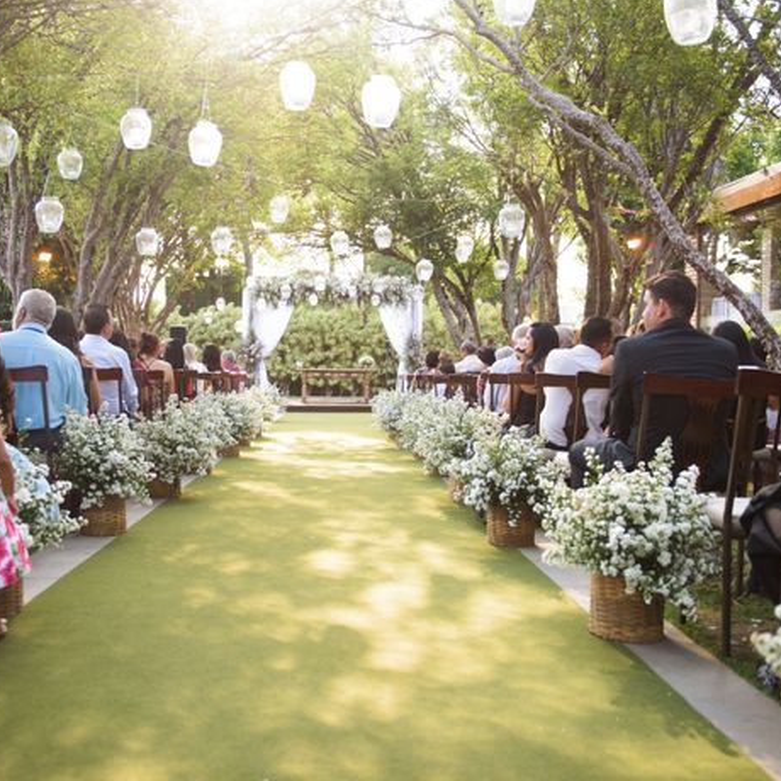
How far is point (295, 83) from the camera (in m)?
8.24
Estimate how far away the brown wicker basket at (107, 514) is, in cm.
740.6
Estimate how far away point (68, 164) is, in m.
11.07
